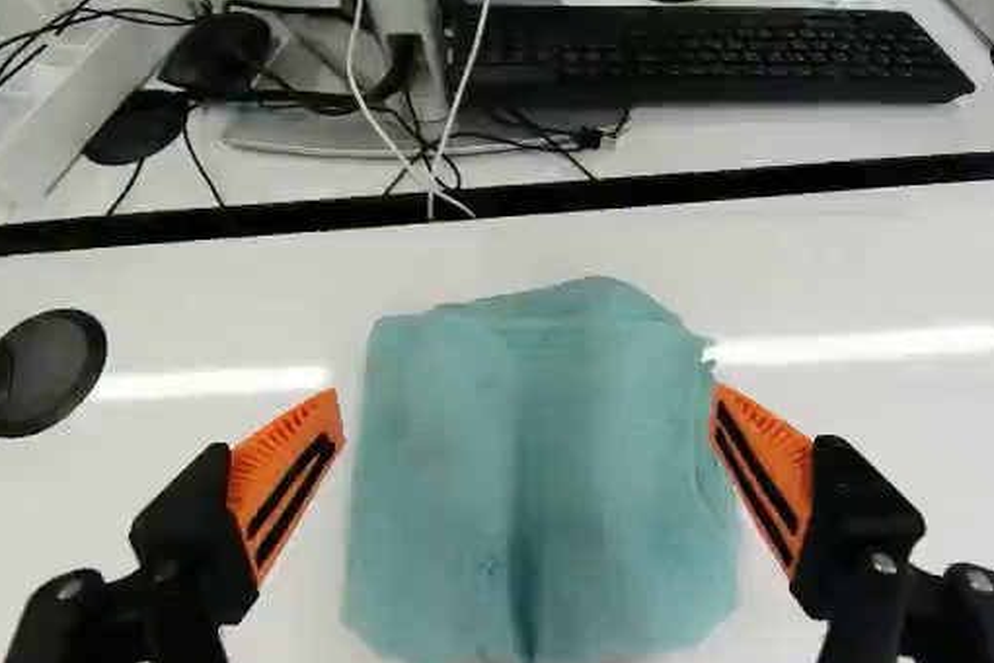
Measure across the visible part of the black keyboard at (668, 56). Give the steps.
Physical span ≈ 41.2 cm
Endpoints: (478, 56), (948, 56)
Span in the image = 948 − 478 = 470 px
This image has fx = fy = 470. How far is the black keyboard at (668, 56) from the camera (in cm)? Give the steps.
Distance from the camera = focal length × physical span ÷ span in the image = 470 × 41.2 ÷ 470 = 41.2 cm
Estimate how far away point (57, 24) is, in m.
0.372
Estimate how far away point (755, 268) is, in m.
0.339
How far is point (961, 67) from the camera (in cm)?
43.0
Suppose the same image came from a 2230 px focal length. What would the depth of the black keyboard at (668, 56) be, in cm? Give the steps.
Distance from the camera = focal length × physical span ÷ span in the image = 2230 × 41.2 ÷ 470 = 195.5 cm
